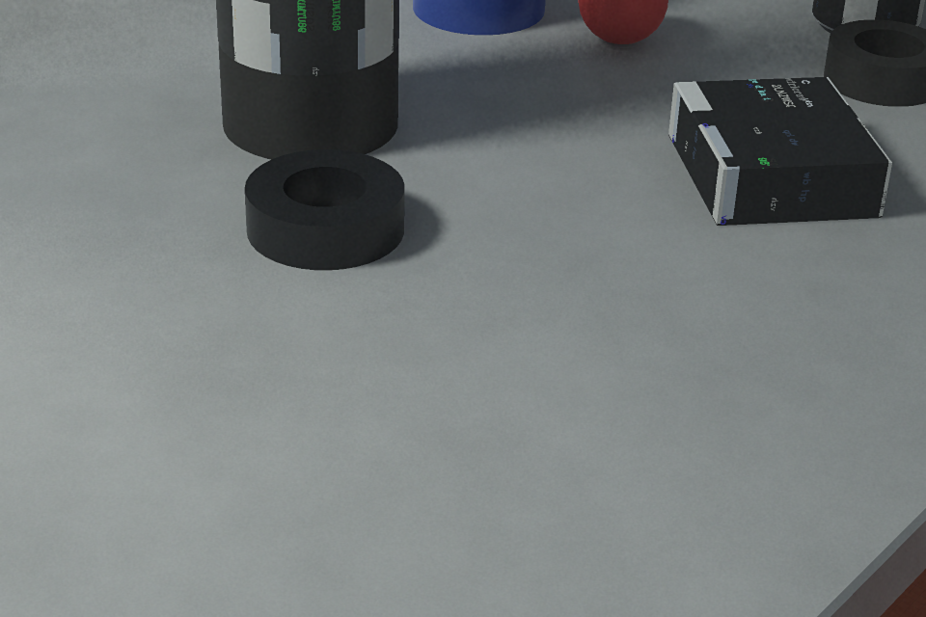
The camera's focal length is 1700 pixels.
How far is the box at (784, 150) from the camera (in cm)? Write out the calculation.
True span ≈ 8.3 cm
Edge pixels: (679, 154), (879, 147)
Apparent span = sqrt((879 - 679)^2 + (154 - 147)^2) = 200 px
Depth = focal length * true span / apparent span = 1700 * 8.3 / 200 = 70.6 cm
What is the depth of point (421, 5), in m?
0.83
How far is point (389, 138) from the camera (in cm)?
72.5
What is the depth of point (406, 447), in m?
0.55
